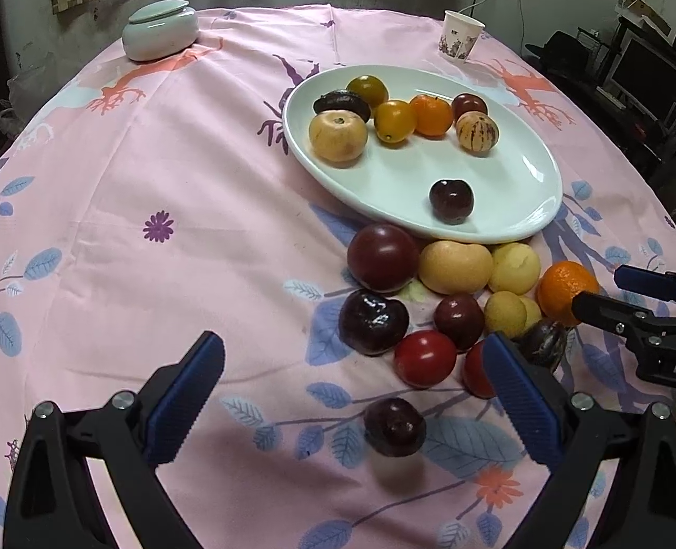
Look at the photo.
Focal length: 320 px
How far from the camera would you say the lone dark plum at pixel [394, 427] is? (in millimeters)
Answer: Around 132 mm.
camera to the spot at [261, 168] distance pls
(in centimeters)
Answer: I'd say 24.1 cm.
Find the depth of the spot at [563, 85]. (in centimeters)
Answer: Its depth is about 86.4 cm.
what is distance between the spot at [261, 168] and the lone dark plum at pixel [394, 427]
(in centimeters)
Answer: Approximately 20.6 cm.
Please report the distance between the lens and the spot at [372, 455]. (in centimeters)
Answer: 14.3 cm or so.
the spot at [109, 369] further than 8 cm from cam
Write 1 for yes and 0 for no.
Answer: 1
